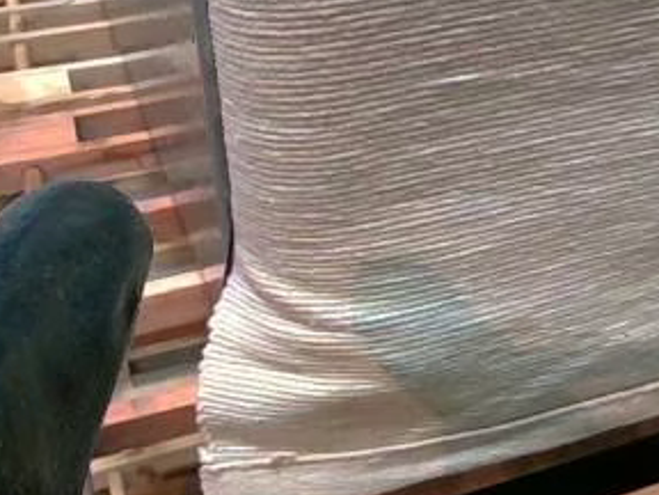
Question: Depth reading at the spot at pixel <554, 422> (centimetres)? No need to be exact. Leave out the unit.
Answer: 21

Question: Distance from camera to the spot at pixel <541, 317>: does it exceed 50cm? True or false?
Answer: False.

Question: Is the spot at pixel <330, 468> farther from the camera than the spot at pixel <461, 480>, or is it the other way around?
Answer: spot at pixel <461, 480>

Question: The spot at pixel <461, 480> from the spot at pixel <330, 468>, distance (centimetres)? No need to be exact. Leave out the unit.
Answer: 5

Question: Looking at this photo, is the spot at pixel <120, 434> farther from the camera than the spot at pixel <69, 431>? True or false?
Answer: True.

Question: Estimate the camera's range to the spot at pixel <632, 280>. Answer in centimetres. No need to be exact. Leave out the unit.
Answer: 19

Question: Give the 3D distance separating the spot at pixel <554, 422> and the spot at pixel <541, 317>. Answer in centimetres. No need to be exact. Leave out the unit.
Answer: 3

